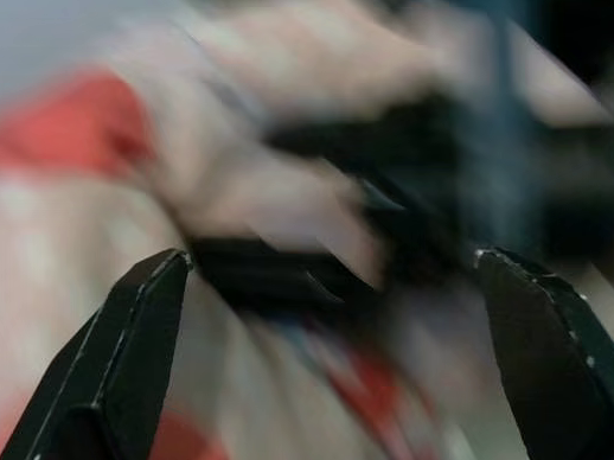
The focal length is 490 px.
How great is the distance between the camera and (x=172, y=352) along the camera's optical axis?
3.85 inches

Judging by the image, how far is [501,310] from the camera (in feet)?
0.326

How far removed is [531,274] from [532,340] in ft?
0.041

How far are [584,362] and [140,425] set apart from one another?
0.233 feet

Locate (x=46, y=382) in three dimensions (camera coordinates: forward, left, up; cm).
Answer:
(7.0, 3.8, -2.2)

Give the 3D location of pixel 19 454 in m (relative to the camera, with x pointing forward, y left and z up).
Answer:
(0.062, 0.037, -0.029)

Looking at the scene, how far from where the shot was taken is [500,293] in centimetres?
10.0

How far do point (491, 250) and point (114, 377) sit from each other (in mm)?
80

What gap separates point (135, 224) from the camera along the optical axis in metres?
0.122

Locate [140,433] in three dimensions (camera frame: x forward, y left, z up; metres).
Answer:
(0.080, 0.028, -0.034)

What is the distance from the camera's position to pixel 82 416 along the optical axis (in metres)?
0.067

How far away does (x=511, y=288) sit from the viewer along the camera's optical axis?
0.316 feet

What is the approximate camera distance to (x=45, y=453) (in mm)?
63

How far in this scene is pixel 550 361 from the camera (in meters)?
0.081

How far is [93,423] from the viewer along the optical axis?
69 mm

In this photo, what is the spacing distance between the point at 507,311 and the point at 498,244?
0.096 feet
